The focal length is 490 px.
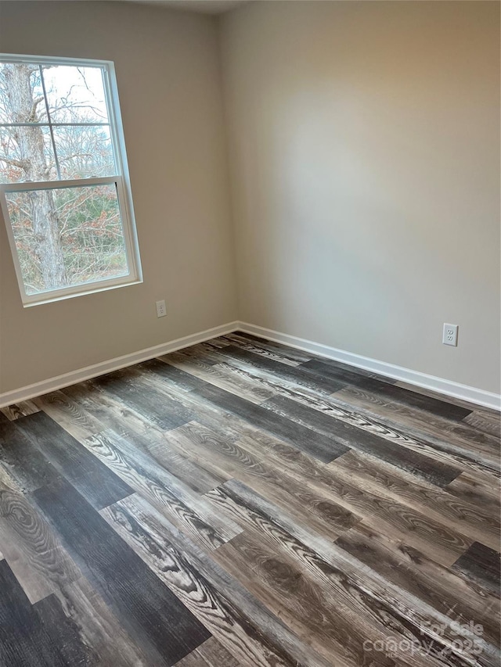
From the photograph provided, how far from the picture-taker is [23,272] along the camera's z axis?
3109 mm

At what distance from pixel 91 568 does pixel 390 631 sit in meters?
1.05

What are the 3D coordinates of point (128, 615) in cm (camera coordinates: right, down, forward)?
(-39, 91, 160)

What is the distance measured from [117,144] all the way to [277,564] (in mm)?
2826

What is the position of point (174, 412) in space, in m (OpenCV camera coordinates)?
(-0.45, 0.46, 2.89)

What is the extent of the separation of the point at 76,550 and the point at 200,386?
1436mm

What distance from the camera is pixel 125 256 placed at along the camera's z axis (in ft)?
11.7

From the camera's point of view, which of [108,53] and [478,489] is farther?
[108,53]

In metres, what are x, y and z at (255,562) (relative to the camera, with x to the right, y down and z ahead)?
(0.02, 0.82, 1.77)

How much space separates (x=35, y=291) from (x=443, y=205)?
251cm

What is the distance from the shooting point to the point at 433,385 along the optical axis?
9.67 ft

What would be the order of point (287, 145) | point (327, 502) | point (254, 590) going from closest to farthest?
1. point (254, 590)
2. point (327, 502)
3. point (287, 145)

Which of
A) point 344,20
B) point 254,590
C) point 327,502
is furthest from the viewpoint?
point 344,20

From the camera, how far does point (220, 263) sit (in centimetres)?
404

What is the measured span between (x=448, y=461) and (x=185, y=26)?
128 inches

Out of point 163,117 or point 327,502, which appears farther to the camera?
point 163,117

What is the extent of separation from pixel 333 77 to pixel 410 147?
0.69 metres

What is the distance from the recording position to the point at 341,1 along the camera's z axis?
2777 mm

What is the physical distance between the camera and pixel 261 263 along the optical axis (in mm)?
3885

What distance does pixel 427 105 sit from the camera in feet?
8.41

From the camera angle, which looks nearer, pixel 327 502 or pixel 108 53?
pixel 327 502

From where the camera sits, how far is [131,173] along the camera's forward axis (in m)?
3.39

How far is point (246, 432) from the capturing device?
8.59ft
